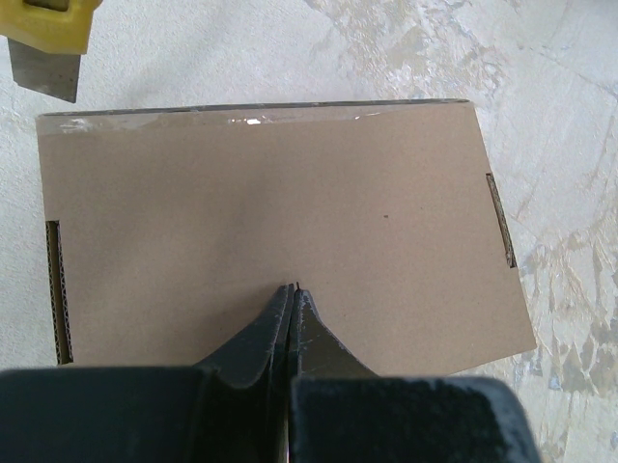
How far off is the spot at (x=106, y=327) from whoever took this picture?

132 millimeters

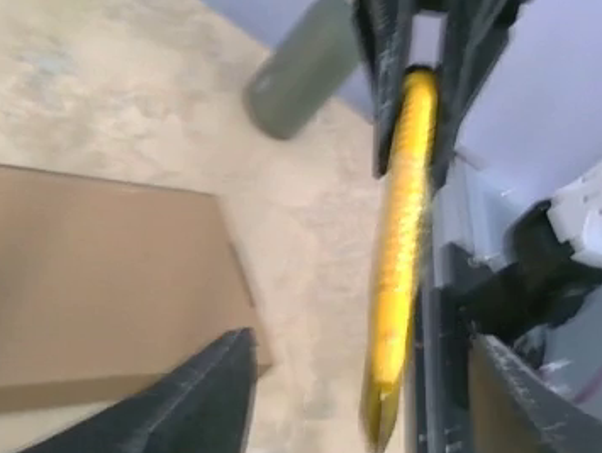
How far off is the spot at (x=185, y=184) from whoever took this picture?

520 millimeters

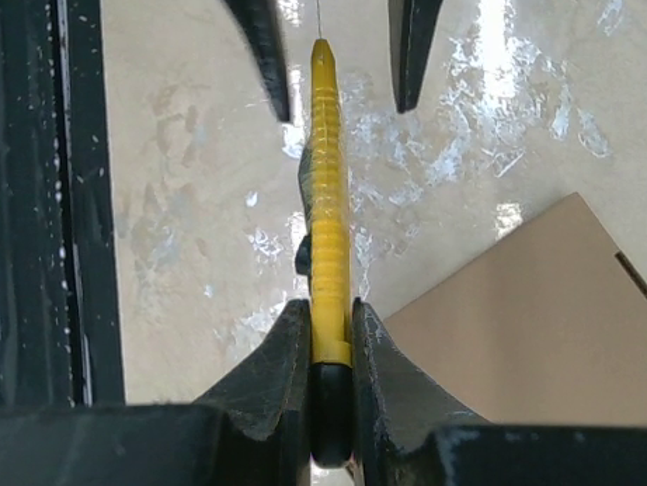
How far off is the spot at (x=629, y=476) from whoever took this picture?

31 millimeters

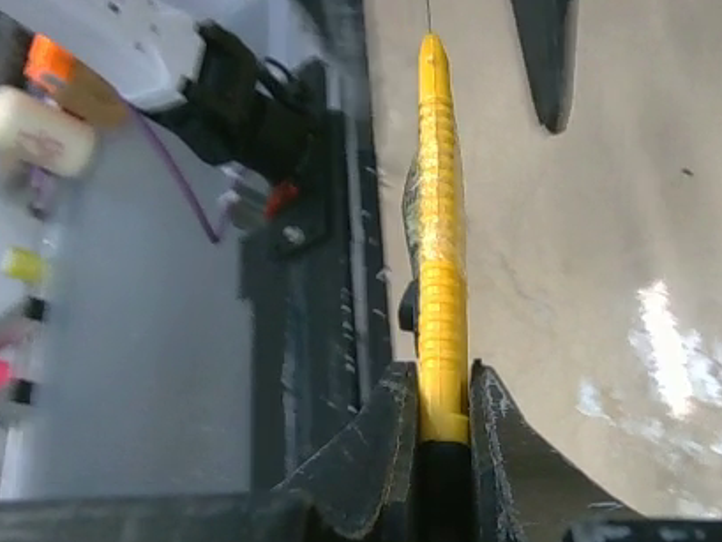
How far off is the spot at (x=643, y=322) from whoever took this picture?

375 millimeters

